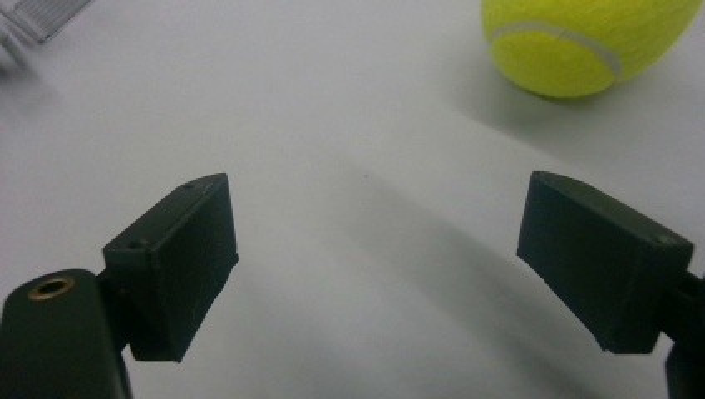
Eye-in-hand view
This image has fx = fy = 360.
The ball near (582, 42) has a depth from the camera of 4.2 inches.
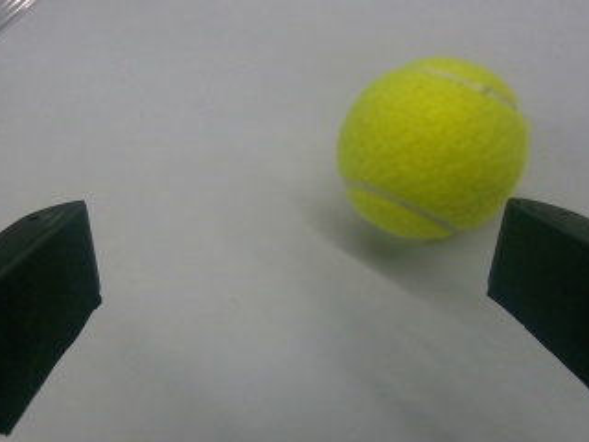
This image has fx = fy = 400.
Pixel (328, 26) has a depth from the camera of 9.6 inches.
